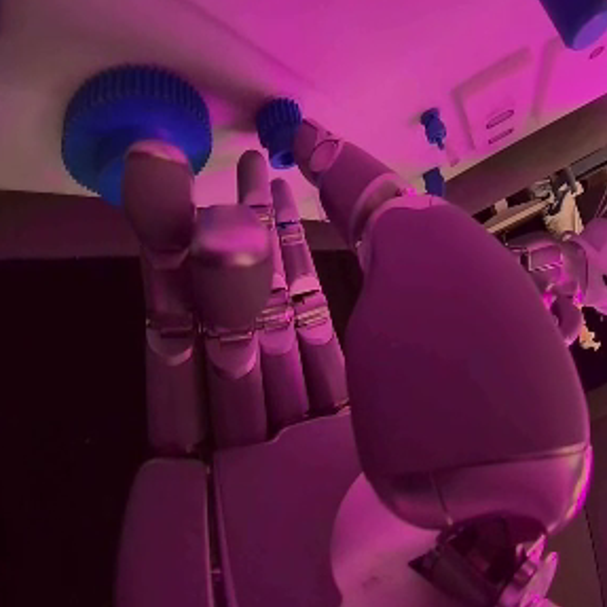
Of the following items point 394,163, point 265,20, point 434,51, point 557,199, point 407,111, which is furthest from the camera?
point 557,199

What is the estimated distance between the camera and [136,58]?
7.3 centimetres

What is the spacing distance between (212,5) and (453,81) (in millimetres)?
136

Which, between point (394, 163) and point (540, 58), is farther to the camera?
point (394, 163)

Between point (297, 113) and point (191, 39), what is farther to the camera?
point (297, 113)

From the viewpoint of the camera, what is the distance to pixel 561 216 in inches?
41.27

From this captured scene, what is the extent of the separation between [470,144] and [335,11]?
20.4 cm

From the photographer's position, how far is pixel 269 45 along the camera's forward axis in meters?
0.083

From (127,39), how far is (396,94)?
0.128 meters

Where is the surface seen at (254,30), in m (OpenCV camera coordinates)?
(-0.019, -0.069, 0.075)

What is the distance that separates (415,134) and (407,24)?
10.2cm

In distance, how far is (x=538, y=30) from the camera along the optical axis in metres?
0.088

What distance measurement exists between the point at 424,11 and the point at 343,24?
3.4 centimetres

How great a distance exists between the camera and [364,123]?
15.0 centimetres

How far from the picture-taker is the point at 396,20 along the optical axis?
0.266 feet

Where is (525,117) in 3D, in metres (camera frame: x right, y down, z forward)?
(0.186, -0.123, 0.169)

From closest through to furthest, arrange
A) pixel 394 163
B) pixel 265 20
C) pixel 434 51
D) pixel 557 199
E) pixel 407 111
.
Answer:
pixel 265 20 → pixel 434 51 → pixel 407 111 → pixel 394 163 → pixel 557 199

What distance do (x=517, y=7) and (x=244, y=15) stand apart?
125mm

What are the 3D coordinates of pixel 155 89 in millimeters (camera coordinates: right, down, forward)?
(-53, -54, 79)

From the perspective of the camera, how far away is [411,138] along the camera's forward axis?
18.1cm

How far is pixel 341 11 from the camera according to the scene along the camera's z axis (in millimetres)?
75

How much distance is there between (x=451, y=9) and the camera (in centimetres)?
7.8

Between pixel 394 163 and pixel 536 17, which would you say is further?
pixel 394 163
